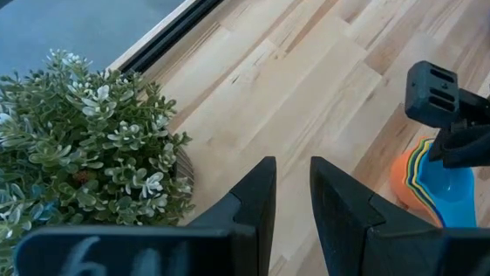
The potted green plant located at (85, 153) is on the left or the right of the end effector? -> left
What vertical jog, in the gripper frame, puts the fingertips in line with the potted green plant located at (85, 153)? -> down: 2.0 cm
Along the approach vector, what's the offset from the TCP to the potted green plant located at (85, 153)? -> 5.5 cm
